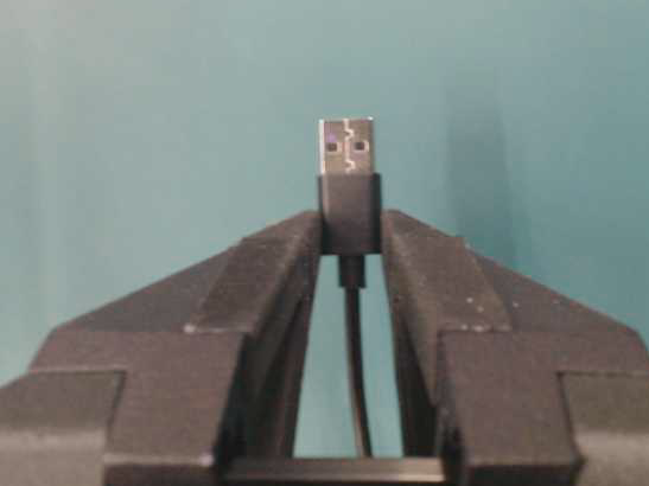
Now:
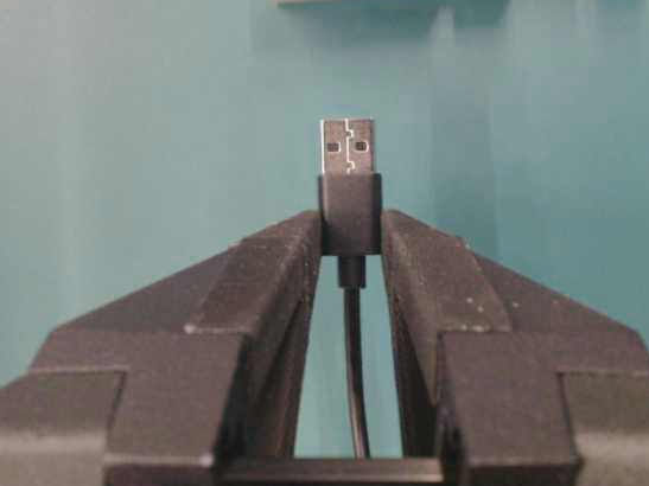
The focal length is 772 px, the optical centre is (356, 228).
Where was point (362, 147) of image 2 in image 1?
moved
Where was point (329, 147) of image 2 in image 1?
moved
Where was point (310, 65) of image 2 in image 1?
out of view
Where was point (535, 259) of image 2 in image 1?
[473, 15]
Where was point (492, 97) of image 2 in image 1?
out of view
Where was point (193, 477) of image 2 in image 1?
on the gripper
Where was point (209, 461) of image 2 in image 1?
on the gripper
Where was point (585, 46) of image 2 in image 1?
out of view
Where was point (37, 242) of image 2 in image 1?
[19, 23]
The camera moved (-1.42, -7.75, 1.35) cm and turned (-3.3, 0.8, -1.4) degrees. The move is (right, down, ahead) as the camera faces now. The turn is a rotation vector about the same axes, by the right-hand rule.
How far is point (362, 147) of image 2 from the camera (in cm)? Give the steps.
Same point in image 1: it moved, so can't triangulate
Estimated depth ≈ 16.6 cm
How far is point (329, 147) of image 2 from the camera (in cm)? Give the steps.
Same point in image 1: it moved, so can't triangulate
Estimated depth ≈ 16.6 cm
